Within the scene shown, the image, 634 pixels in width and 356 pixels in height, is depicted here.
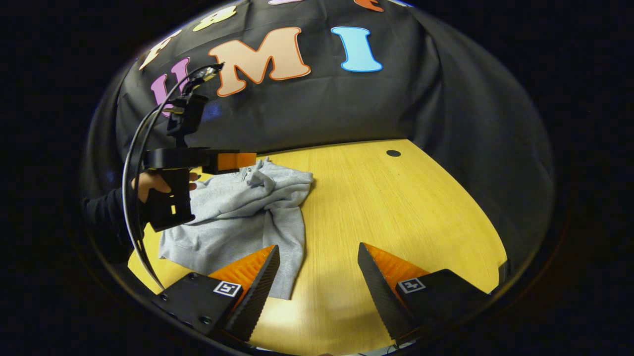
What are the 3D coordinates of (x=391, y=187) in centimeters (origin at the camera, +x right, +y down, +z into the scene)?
(19.7, 1.6, 39.9)

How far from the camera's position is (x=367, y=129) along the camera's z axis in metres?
0.625

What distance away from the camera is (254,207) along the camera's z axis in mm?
355

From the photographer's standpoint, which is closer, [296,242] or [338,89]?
[296,242]

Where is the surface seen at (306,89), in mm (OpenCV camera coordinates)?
(-43, -401, 513)

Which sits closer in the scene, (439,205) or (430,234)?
(430,234)

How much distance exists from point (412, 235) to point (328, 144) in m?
0.538

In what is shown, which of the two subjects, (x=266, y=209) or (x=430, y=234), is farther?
(x=266, y=209)

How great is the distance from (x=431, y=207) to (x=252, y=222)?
1.442 feet

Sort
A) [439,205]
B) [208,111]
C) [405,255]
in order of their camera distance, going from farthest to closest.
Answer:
1. [208,111]
2. [439,205]
3. [405,255]

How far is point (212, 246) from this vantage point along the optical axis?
0.925 feet

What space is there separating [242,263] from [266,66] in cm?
67.4

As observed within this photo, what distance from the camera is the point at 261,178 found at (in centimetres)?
36.6

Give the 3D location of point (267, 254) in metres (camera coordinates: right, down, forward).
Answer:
(-0.045, 0.073, 0.123)

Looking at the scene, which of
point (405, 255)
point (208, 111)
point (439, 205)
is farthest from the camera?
point (208, 111)

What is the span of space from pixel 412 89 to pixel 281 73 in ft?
1.847

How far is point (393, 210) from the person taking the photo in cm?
33.2

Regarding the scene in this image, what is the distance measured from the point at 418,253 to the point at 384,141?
1.869 ft

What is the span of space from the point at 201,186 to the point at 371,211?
1.944 feet

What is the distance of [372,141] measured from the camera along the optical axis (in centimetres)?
66.5

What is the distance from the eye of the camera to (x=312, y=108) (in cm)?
56.4

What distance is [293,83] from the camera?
1.618ft

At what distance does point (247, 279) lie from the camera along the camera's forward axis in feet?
0.266
